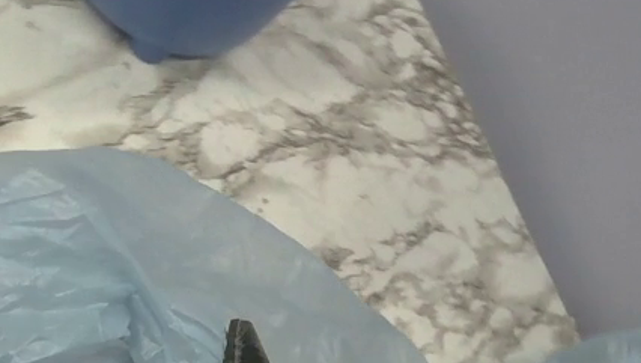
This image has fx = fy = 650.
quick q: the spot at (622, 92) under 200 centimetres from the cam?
yes
